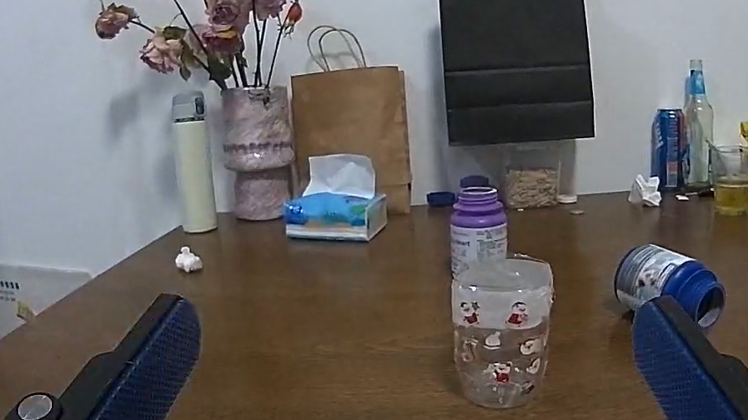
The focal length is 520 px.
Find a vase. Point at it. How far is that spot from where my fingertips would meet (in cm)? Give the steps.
Where the fingertips would meet: at (412, 283), depth ~ 13.1 cm
Vase: at (258, 132), depth ~ 84.2 cm
Forward = object depth - fingertip depth = 84.2 - 13.1 = 71.1 cm
Right of the fingertips ~ -26.3 cm
Down from the fingertips ~ -6.3 cm
Straight-line distance = sqrt(forward**2 + right**2 + down**2) = sqrt(71.1**2 + (-26.3)**2 + (-6.3)**2) = 76.1 cm
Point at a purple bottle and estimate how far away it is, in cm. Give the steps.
Location: (480, 215)
Edges: (450, 231), (507, 231)
Size in the image = 507 - 450 = 57 px
Physical size ~ 6.0 cm
Depth = focal length * physical size / size in the image = 520 * 6.0 / 57 = 54.7 cm
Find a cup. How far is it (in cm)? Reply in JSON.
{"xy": [735, 173], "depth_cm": 73.7}
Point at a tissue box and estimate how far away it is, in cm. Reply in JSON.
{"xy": [350, 218], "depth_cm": 71.6}
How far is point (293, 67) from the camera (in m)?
0.94
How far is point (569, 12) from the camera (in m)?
0.81
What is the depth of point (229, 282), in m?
0.56
